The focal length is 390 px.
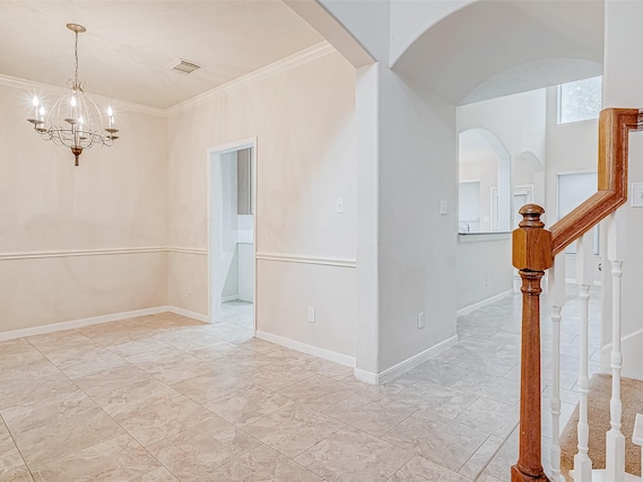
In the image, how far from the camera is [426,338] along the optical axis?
3.30 m

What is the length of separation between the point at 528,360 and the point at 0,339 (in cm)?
491

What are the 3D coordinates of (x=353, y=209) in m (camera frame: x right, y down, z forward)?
(0.27, -0.26, 3.21)

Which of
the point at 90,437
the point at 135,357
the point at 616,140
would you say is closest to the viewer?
the point at 616,140

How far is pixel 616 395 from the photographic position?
1.00 metres

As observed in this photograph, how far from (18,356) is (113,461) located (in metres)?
2.35

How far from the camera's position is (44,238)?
4341 mm

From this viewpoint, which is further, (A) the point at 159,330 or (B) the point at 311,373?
(A) the point at 159,330

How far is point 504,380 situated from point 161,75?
4229mm

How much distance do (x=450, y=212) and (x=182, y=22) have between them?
107 inches

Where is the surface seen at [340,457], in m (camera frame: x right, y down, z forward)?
(0.10, 1.07, 1.90)

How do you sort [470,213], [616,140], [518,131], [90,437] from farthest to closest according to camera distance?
[470,213] → [518,131] → [90,437] → [616,140]

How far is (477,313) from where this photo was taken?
4.97 metres

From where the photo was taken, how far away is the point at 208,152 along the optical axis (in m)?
4.63

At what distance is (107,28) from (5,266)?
8.86ft

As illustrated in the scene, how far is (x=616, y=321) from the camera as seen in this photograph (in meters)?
1.02

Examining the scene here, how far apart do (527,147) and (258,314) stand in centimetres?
564

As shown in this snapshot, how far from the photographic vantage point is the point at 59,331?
4.37 metres

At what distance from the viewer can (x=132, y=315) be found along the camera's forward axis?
500cm

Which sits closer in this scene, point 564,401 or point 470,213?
point 564,401

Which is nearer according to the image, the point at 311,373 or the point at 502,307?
the point at 311,373

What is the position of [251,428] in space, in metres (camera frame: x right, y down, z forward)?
(-0.40, 1.06, 2.20)

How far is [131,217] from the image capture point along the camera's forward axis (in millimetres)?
5033
